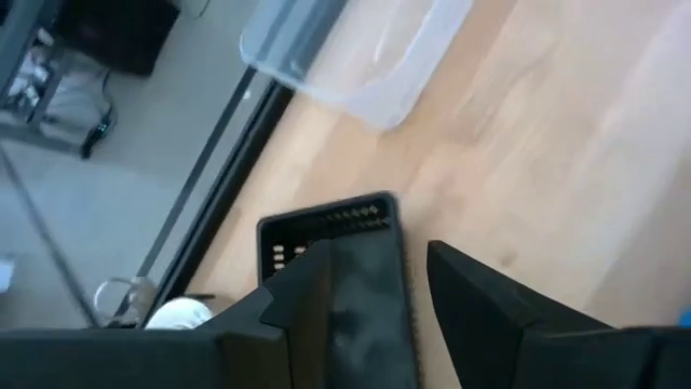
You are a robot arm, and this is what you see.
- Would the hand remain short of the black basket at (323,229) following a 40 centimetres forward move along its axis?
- no
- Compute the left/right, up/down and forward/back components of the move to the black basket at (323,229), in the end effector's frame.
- left by 3.1 centimetres; down by 6.4 centimetres; forward by 15.9 centimetres
